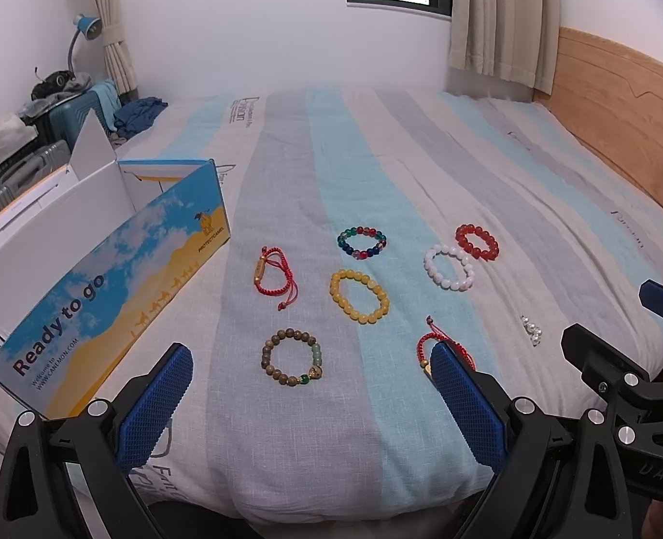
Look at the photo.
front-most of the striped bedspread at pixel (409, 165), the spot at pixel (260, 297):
The spot at pixel (260, 297)
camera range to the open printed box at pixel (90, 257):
19.5 cm
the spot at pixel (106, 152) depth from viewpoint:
38.3 cm
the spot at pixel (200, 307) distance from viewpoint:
31.1 cm
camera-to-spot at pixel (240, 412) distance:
22.8 cm
